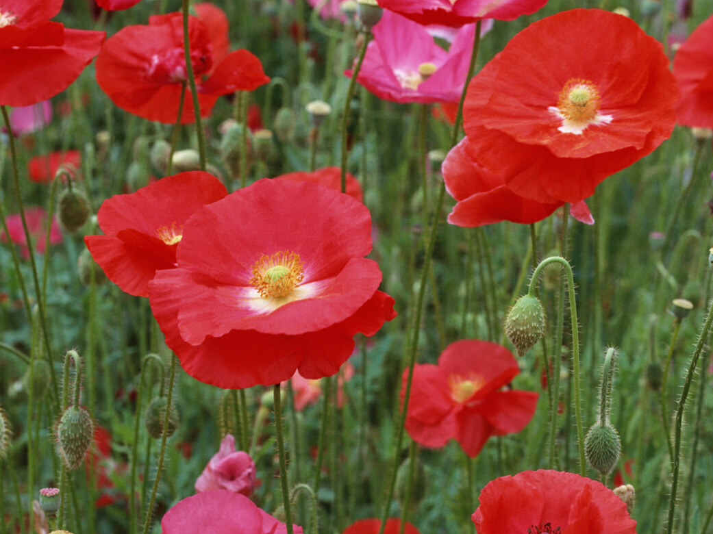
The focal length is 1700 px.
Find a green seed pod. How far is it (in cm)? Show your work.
Location: (74, 436)
Opposite edges: (70, 469), (78, 407)
Span in the image = sqrt((78 - 70)^2 + (469 - 407)^2) = 63 px
Physical span: about 2.1 cm
Distance from the camera = focal length * physical span / span in the image = 1700 * 2.1 / 63 = 56.7 cm
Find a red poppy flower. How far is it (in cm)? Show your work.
Location: (272, 285)
Opposite edges: (166, 335), (370, 238)
Span in the image = sqrt((370 - 166)^2 + (335 - 238)^2) = 226 px
Physical span: about 6.6 cm
Distance from the camera = focal length * physical span / span in the image = 1700 * 6.6 / 226 = 49.6 cm
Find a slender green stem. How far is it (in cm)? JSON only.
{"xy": [188, 60], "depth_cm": 56.6}
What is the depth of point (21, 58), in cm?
56.9
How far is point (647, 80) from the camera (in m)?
0.539
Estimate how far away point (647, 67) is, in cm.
53.5
